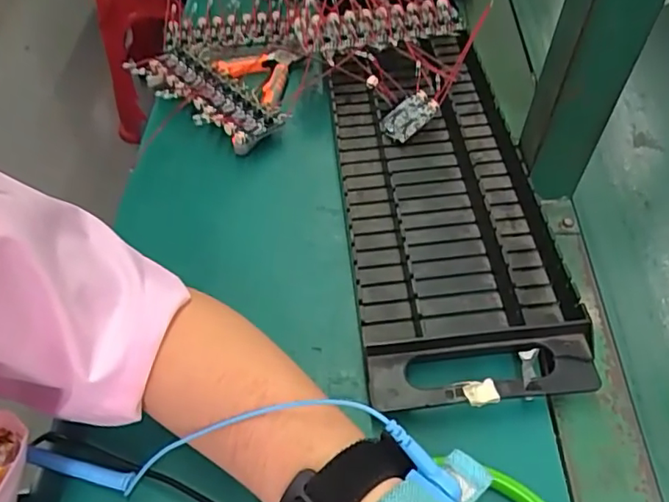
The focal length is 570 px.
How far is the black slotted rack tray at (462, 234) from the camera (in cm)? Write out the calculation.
Edges: (469, 54), (512, 397)
Physical size: about 26.4 cm
Apparent size = sqrt((512 - 469)^2 + (397 - 54)^2) = 346 px
Depth = focal length * physical size / apparent size = 570 * 26.4 / 346 = 43.5 cm
